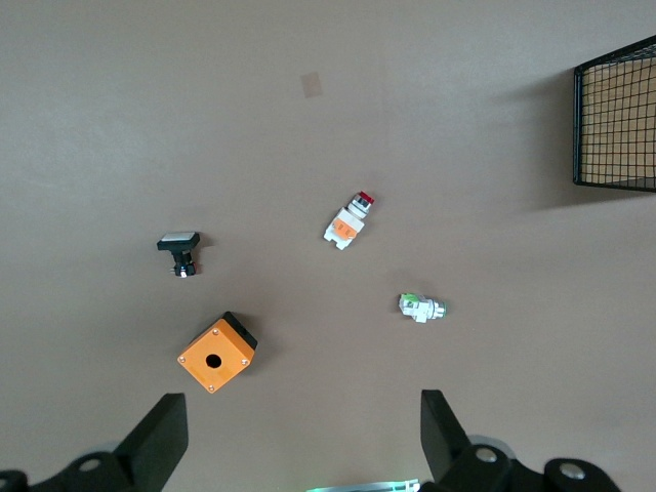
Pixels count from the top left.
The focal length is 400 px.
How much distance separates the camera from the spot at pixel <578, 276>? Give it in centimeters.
58.4
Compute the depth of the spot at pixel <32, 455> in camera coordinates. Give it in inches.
25.6
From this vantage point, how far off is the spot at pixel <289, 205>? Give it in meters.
0.560
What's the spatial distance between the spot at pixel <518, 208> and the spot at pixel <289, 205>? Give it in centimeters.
32.4
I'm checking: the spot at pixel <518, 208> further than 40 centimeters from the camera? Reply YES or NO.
YES
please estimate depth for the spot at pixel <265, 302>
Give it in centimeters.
59.3
